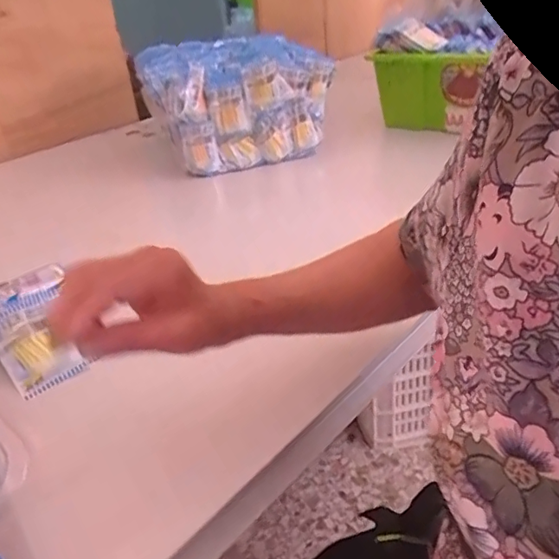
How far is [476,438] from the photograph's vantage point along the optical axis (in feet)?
0.827

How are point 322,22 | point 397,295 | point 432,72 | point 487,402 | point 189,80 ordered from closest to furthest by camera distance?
point 487,402, point 397,295, point 189,80, point 432,72, point 322,22

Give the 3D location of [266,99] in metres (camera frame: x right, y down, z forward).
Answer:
(-0.024, -0.327, 0.943)

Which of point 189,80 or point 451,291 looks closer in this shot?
point 451,291

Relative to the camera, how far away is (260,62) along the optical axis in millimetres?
918

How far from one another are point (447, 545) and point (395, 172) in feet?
4.698

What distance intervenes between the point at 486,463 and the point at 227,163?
863 millimetres

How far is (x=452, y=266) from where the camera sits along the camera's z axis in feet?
1.004

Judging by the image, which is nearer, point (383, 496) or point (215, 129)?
point (215, 129)

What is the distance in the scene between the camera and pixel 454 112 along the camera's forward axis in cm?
104.6

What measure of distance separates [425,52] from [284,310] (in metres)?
0.849

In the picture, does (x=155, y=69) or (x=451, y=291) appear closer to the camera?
(x=451, y=291)

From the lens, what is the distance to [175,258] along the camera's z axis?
1.144 ft

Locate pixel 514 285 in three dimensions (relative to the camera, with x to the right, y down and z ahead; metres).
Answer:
(0.109, 0.003, 0.241)

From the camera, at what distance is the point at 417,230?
0.397m

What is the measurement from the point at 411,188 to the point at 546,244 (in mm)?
1494

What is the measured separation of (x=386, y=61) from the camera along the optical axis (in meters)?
1.084

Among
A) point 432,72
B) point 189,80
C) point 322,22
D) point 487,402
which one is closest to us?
point 487,402

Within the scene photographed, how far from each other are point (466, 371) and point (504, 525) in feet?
0.238

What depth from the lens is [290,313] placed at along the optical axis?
40.3 centimetres

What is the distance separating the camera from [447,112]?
3.443ft

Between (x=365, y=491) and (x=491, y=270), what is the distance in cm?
98.3

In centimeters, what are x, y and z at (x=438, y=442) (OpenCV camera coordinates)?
(8.8, 9.0, 28.7)
